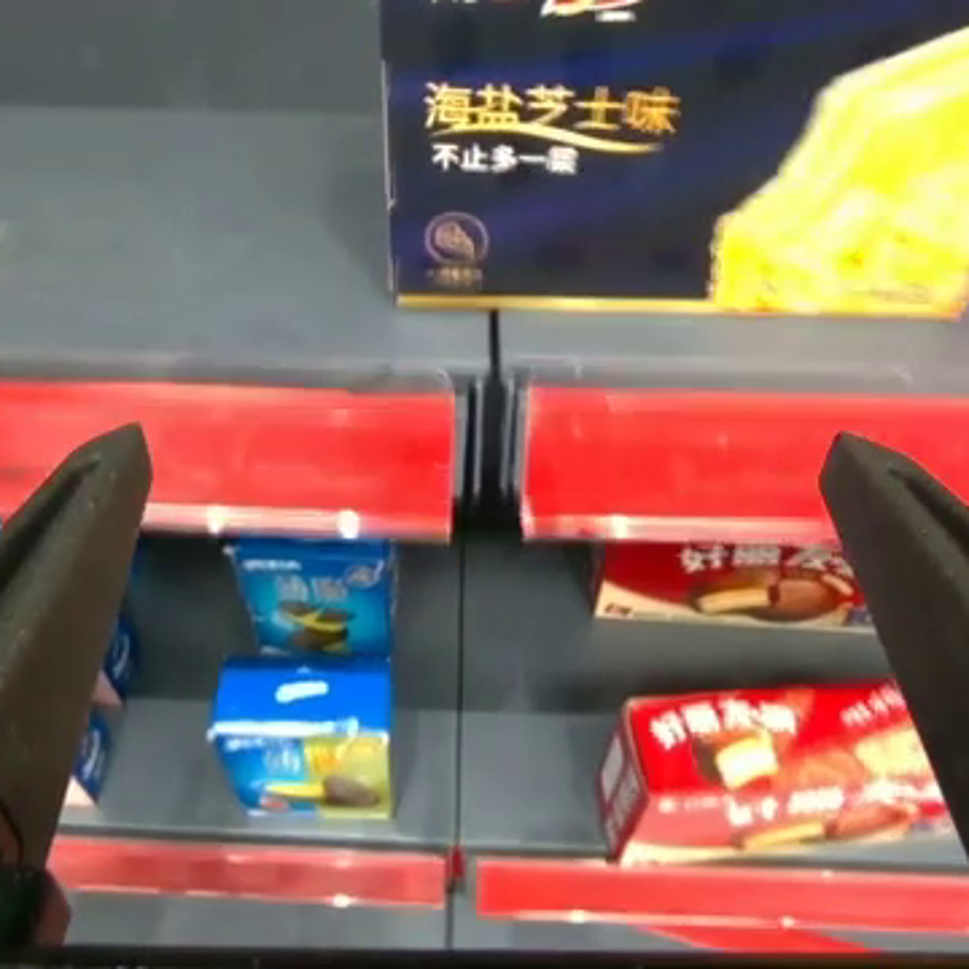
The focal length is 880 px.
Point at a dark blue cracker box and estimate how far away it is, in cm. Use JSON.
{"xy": [300, 730], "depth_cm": 49.2}
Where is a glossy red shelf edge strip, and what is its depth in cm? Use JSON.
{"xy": [281, 458], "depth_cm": 25.2}
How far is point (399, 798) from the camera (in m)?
0.59
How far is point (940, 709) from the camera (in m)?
0.10
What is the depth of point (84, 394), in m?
0.24
